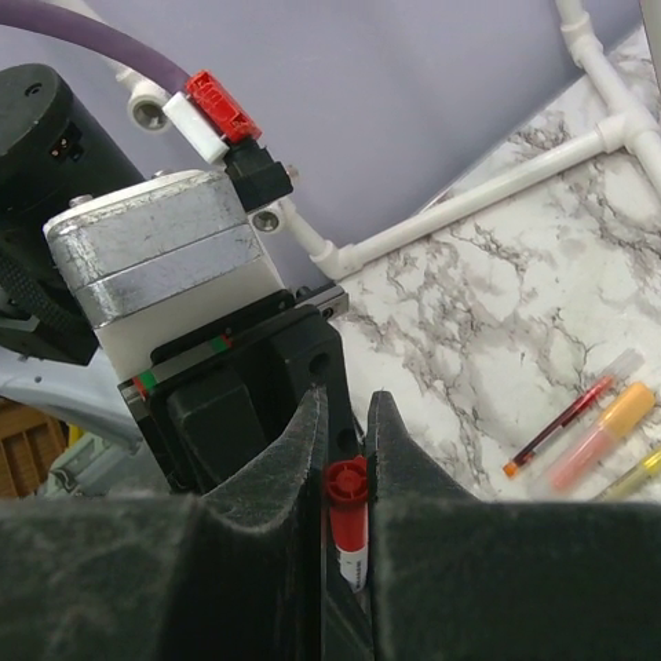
Quick check: fingertips to the slimmer yellow pen, along the approach axis, how far? Report lengths in centimeters. Digits only.
Answer:
9.3
how far sideways is the slimmer yellow pen from the tool tip
Report lengths in centimeters. Digits only. Count right as positive.
Answer:
+20.2
What's the straight-line gap from fingertip to the red pen cap? Report lengths in centimeters. Digits only.
Answer:
3.6
